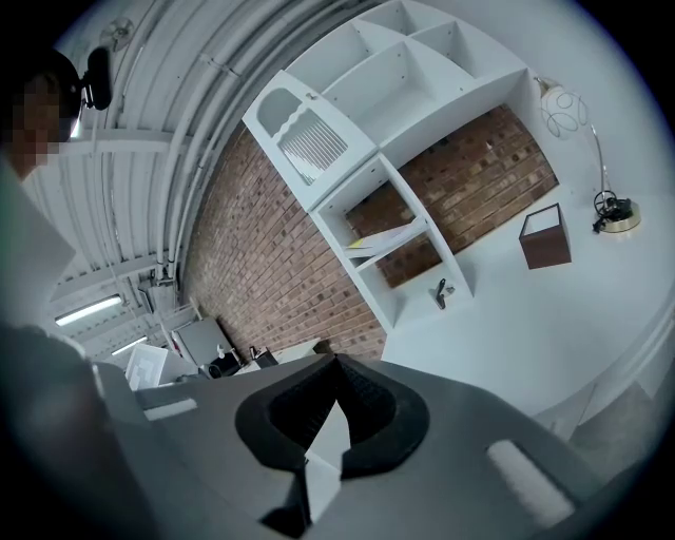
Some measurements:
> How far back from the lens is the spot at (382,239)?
~48.9 centimetres
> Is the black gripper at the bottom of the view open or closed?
Closed, tips together
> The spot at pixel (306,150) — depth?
~48.1 centimetres
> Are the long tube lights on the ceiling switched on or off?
Switched on
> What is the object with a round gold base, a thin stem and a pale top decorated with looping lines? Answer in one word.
Lamp
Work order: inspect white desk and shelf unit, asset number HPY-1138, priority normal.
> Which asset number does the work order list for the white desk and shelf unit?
The asset number listed is HPY-1138.
